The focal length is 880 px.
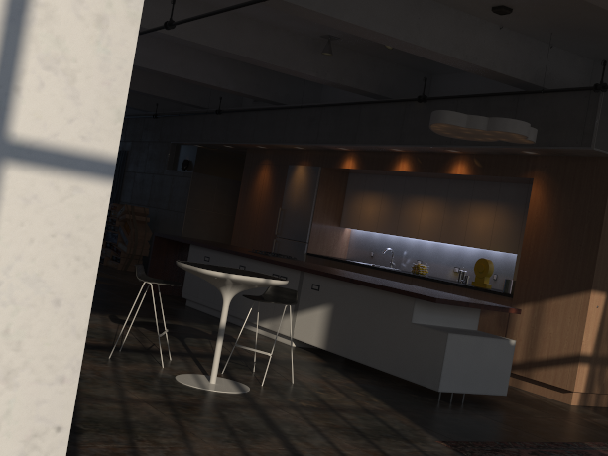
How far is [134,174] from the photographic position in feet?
63.5

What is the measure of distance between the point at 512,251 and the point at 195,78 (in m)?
5.92

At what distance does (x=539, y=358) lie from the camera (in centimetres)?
993

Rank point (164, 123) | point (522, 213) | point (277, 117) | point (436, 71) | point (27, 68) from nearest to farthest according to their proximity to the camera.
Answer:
point (27, 68)
point (522, 213)
point (436, 71)
point (277, 117)
point (164, 123)

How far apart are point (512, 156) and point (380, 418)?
486 centimetres

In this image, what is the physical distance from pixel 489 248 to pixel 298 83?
521 centimetres

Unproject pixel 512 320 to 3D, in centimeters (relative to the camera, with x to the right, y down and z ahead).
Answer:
(244, 109, 1034)

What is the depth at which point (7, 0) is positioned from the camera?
1.35m

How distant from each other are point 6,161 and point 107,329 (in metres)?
8.04

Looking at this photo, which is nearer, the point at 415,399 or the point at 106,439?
the point at 106,439

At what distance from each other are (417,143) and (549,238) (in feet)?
7.55

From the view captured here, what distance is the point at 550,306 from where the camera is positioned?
9904 millimetres

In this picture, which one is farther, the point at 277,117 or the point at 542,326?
the point at 277,117

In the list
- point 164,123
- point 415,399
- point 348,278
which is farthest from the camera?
point 164,123

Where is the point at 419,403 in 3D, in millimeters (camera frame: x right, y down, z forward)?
(1041, 1594, 7971)

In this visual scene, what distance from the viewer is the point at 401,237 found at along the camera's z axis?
1346 cm

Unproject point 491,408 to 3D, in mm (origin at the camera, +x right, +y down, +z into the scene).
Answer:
(1784, 1723, 8400)

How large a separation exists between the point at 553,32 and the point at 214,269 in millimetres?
4988

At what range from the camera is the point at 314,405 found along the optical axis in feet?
23.1

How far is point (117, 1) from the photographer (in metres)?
1.45

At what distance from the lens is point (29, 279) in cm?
141

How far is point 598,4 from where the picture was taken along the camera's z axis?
269 inches

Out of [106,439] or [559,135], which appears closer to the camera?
[106,439]
